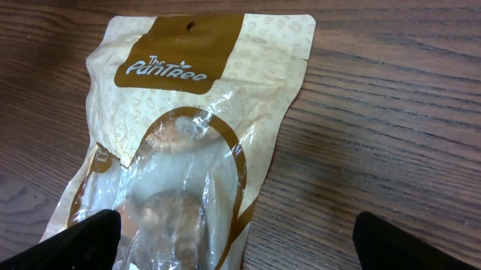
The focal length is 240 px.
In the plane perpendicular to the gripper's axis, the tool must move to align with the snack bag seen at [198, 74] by two centimetres left and four centimetres up.
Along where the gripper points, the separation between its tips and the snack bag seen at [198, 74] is seven centimetres.
